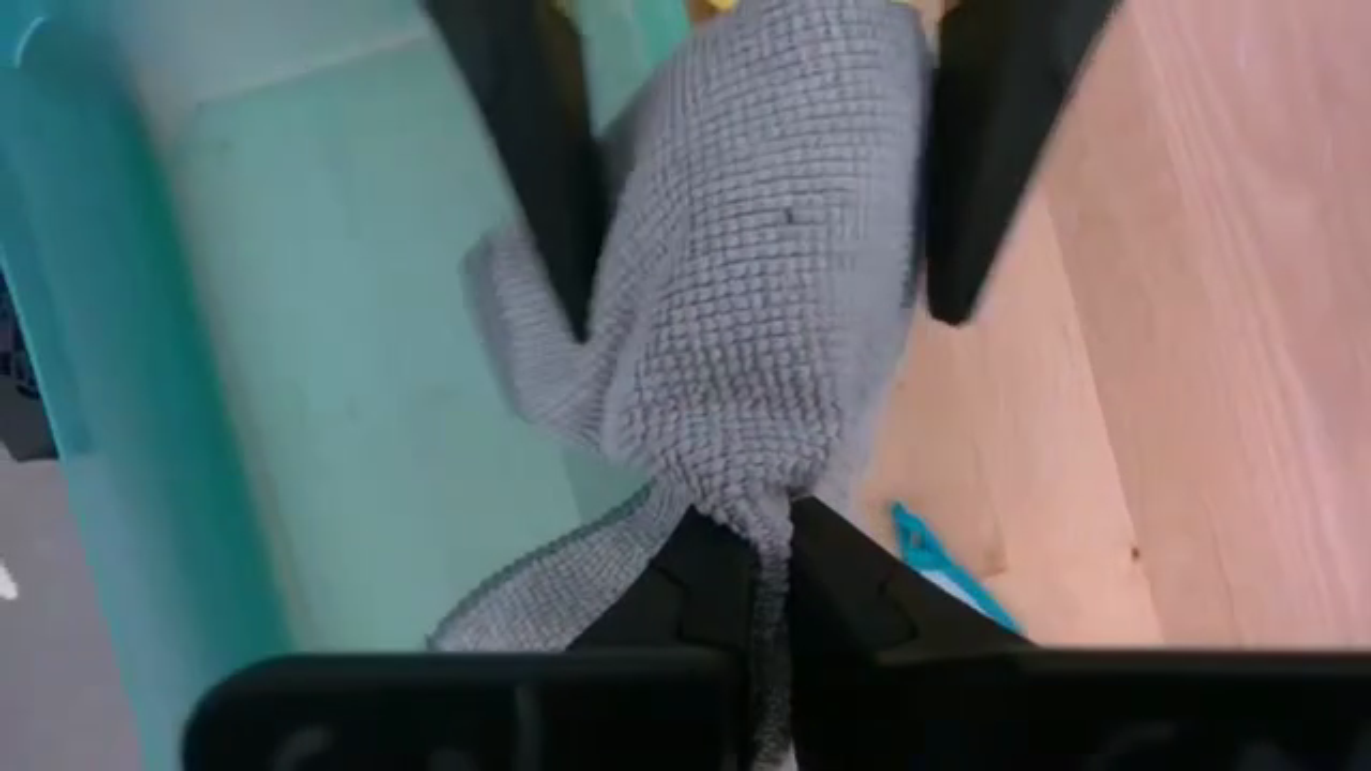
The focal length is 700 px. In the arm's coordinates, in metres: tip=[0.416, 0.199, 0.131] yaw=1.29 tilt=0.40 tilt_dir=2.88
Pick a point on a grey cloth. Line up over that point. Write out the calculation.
Grey cloth: pixel (720, 386)
Spot straight below the gripper: (725, 468)
Offset right in the picture ≈ -0.005 m
Offset up in the picture ≈ 0.018 m
Picture right, in the arm's axes = (cos(yaw), sin(yaw)) = (cos(1.29), sin(1.29)) = (0.277, 0.961)
Picture up, in the arm's axes = (-sin(yaw), cos(yaw)) = (-0.961, 0.277)
Move = offset right * picture right + offset up * picture up = -0.005 * (0.277, 0.961) + 0.018 * (-0.961, 0.277) = (-0.019, 0.000) m
Goal = tip + move = (0.416, 0.199) + (-0.019, 0.000) = (0.397, 0.199) m
Length of the move = sqrt((-0.019)^2 + 0.000^2) = 0.019 m
Lined up to begin with (within 0.02 m)? 0.019 < 0.02, so yes
